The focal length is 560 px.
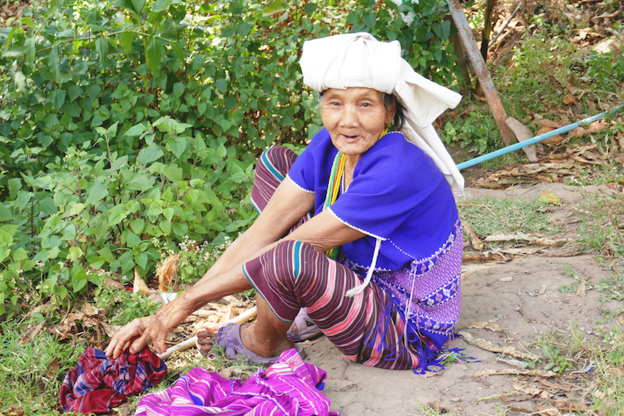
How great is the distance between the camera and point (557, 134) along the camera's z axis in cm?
420

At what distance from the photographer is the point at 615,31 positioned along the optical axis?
4945mm

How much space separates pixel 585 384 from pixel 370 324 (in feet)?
2.51

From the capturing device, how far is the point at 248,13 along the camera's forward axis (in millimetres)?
4453

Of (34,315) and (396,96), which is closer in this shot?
(396,96)

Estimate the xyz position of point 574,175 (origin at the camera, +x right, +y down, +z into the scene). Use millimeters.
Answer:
(1871, -234, 3969)

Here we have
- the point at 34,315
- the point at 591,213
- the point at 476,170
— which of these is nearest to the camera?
the point at 34,315

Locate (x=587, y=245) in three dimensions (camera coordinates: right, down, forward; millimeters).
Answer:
(1433, 197, 2893)

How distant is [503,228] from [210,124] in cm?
210

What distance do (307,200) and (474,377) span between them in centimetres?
96

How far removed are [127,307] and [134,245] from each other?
1.20 feet

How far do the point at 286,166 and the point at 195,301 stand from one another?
803mm

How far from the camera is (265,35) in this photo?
428 cm

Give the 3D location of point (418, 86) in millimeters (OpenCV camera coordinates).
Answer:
(389, -444, 2043)

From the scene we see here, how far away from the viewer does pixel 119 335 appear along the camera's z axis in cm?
208

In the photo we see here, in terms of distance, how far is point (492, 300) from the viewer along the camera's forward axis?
2.58 metres

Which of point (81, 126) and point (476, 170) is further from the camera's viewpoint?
point (476, 170)

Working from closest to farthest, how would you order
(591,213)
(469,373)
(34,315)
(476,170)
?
(469,373) < (34,315) < (591,213) < (476,170)

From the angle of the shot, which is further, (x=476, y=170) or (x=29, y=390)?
(x=476, y=170)

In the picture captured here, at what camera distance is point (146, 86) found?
12.4ft

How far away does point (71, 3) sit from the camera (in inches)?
146

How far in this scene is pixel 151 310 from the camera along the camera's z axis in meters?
2.71

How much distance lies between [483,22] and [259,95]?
2.82 m
